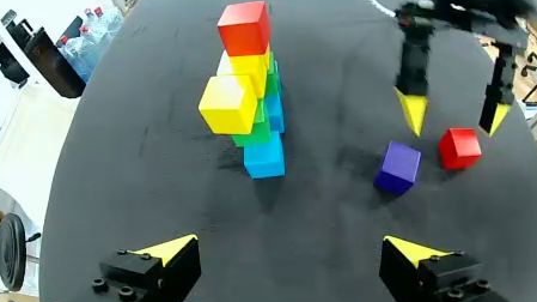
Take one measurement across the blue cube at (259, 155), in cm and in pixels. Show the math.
Real size ≈ 3.1 cm
Edges: (244, 158), (282, 153)
Size in the image = √((282 - 244)² + (158 - 153)²) = 38 px
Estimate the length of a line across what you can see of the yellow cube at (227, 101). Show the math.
Real size ≈ 4.0 cm
Edges: (227, 76), (227, 133)
Size in the image = 133 - 76 = 57 px
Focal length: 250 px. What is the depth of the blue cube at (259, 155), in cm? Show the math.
Distance = focal length · real size / size in the image = 250 · 3.1 / 38 = 20.4 cm
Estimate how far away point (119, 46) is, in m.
0.385
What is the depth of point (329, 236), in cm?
19.7
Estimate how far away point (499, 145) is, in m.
0.216
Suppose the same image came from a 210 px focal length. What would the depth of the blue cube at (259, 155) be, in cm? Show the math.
Distance = focal length · real size / size in the image = 210 · 3.1 / 38 = 17.1 cm
